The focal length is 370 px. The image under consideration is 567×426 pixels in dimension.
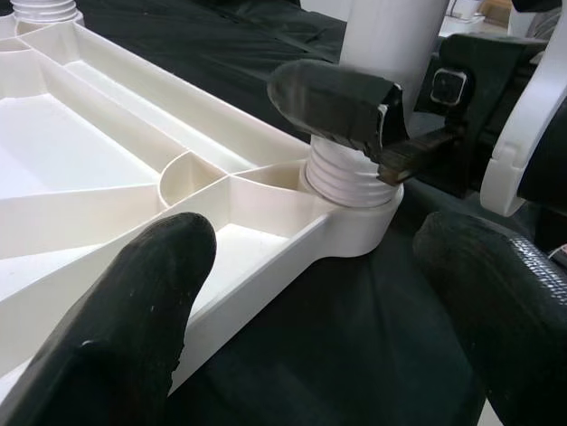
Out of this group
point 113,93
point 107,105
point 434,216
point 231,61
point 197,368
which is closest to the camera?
point 434,216

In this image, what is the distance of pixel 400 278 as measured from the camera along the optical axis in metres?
0.172

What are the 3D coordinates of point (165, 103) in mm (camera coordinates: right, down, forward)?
(-77, -72, 240)

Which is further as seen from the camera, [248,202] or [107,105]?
[107,105]

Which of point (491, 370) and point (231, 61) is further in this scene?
point (231, 61)

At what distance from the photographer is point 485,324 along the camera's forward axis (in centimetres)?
7.1

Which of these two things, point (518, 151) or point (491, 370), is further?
point (518, 151)

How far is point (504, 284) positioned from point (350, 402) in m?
0.083

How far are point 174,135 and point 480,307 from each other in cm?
20.2

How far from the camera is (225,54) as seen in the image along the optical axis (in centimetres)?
36.4

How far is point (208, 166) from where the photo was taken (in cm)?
16.3

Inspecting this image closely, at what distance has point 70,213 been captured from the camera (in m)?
0.142

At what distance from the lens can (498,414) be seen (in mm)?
68

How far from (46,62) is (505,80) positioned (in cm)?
25.1

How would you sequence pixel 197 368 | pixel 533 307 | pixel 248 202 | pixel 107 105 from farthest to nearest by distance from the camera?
pixel 107 105 → pixel 248 202 → pixel 197 368 → pixel 533 307

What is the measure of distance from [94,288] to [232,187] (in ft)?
0.317

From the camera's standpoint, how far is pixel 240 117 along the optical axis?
204 mm

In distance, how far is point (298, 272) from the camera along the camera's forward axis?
153mm

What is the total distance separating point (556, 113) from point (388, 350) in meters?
0.098

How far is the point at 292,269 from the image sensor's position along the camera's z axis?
0.472 feet

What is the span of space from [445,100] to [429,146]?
23 mm

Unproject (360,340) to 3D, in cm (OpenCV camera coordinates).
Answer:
(3.1, 5.1, 14.6)

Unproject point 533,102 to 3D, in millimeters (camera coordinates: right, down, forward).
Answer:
(69, -30, 100)
